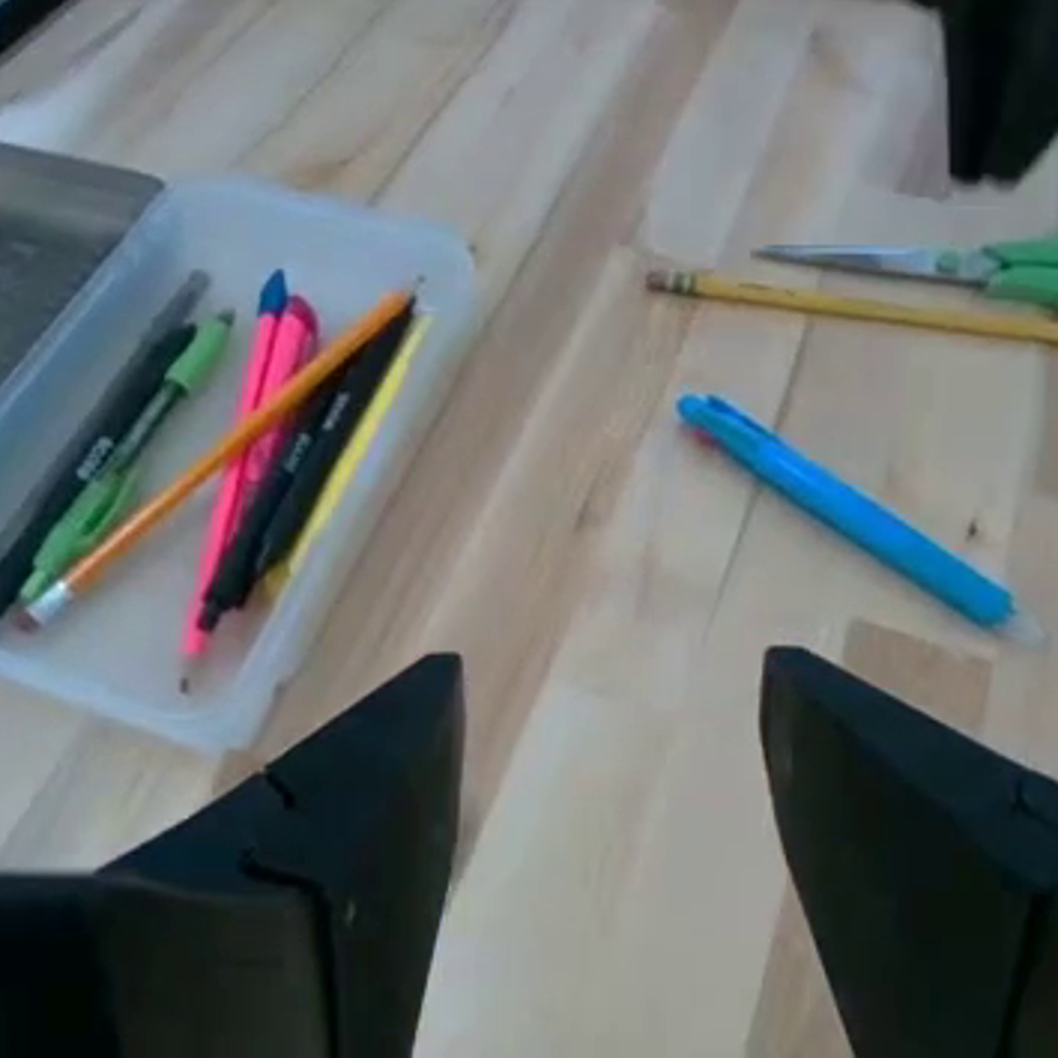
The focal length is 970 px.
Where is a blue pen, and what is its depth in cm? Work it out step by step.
Pixel: (784, 470)
Edges: (680, 398), (1037, 638)
Apparent size = √((1037 - 680)² + (638 - 398)²) = 430 px
Actual size ≈ 14.8 cm
Distance = focal length × actual size / apparent size = 970 × 14.8 / 430 = 33.4 cm
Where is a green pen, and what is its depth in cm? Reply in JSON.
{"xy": [100, 503], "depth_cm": 33.9}
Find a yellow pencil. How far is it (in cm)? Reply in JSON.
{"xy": [691, 282], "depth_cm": 41.1}
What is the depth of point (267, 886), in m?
0.06
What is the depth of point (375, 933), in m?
0.07
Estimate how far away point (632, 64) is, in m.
0.50
